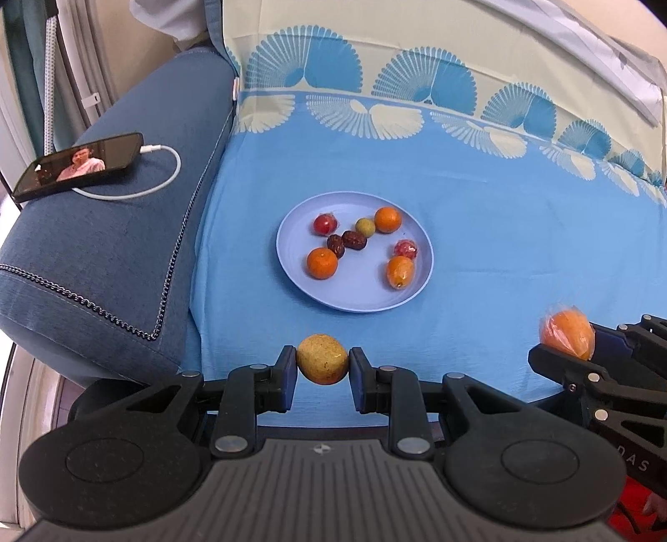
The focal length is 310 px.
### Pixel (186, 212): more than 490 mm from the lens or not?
no

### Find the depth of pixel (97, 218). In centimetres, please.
22.6 cm

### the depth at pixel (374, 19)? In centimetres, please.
49.7 cm

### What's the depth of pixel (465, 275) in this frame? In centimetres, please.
39.6 cm

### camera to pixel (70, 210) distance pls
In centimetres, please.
21.4 cm

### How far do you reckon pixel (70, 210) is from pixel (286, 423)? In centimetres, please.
29.8 cm

